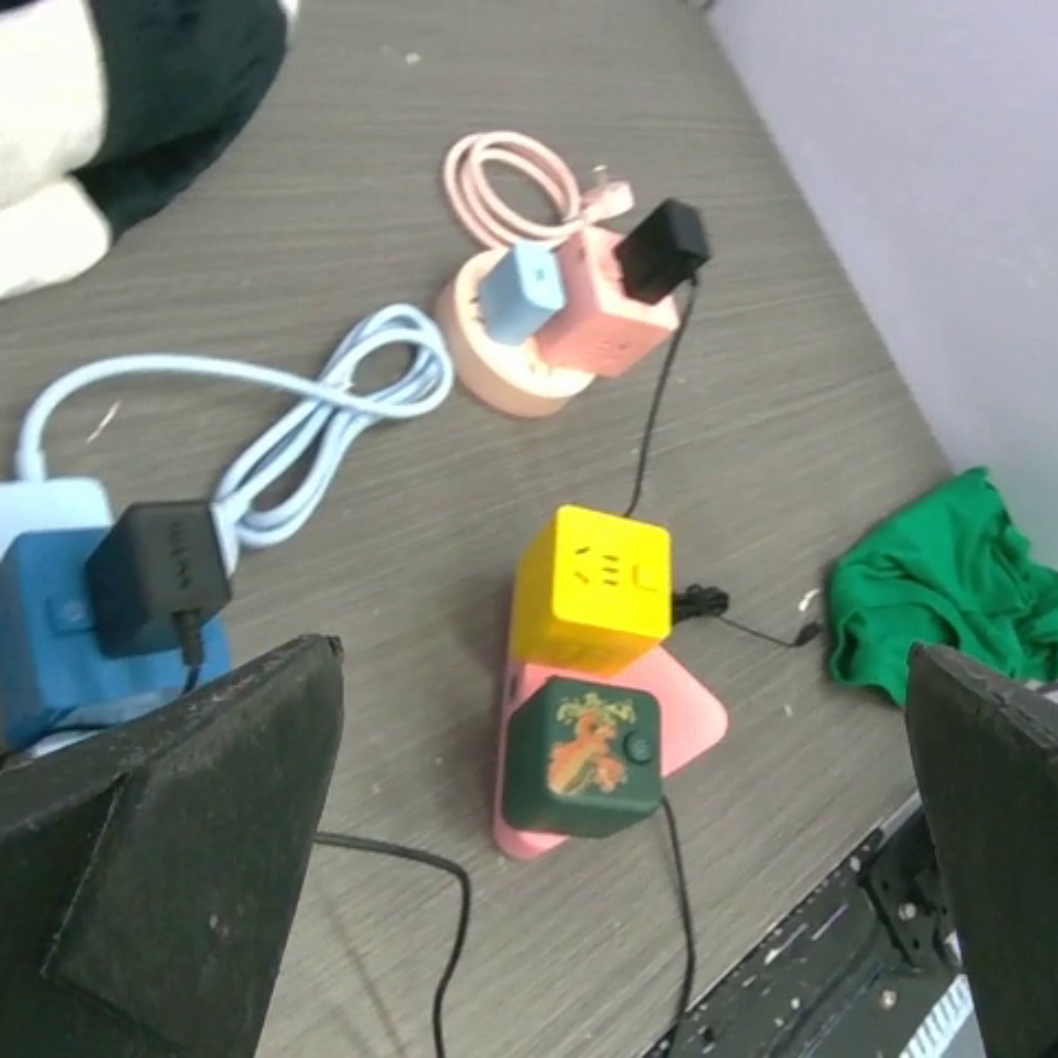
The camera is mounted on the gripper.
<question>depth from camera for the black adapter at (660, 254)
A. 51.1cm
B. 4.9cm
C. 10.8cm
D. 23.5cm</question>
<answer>A</answer>
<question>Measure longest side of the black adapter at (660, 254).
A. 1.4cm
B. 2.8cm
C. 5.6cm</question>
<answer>C</answer>
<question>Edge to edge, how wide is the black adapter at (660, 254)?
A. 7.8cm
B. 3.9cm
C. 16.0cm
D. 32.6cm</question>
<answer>B</answer>
